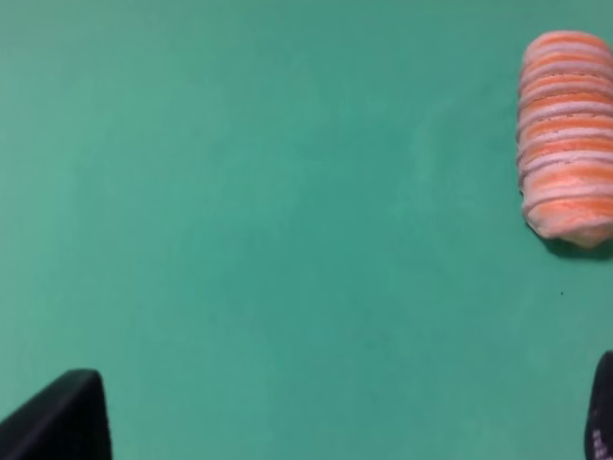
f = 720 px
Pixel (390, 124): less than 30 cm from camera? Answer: no
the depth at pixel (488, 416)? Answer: I'd say 33.2 cm.
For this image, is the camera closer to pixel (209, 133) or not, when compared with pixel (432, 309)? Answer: no
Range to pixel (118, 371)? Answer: I'd estimate 34.8 cm.
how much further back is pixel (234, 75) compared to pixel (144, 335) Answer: My estimate is 11.7 cm.
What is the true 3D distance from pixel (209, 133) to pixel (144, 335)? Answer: About 14.2 cm.
